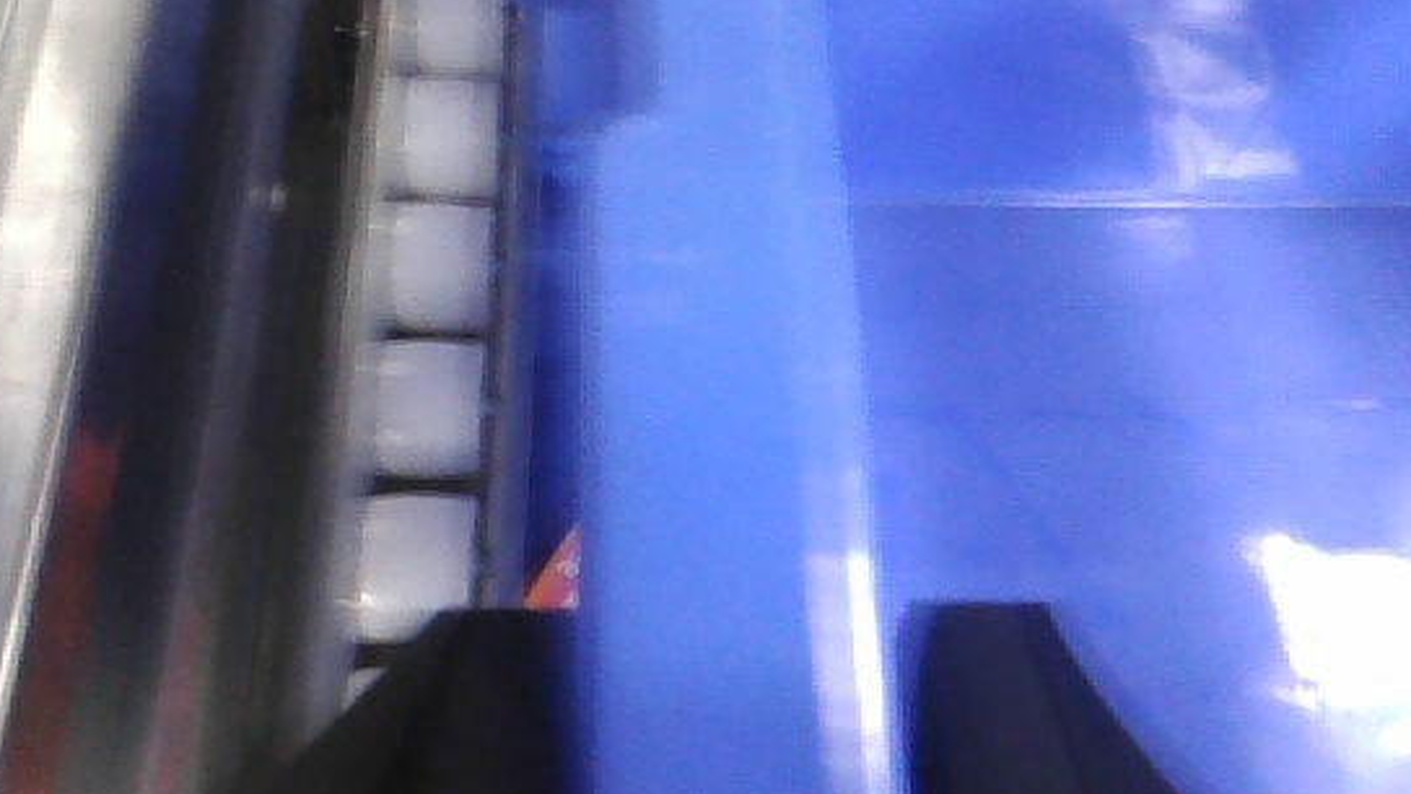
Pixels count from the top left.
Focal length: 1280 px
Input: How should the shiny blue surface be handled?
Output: Touch it gently and avoid dragging the gripper across it, so it doesn't get scratched or torn.
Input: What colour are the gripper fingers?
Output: Black
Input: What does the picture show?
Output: A blurry close-up shows two dark gripper fingers over a shiny blue surface, with a column of whitish segments in a dark frame to the left.
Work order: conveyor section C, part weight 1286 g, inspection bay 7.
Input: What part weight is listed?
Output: The listed part weight is 1286 g.
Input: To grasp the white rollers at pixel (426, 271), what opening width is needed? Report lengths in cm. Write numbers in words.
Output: Three centimetres
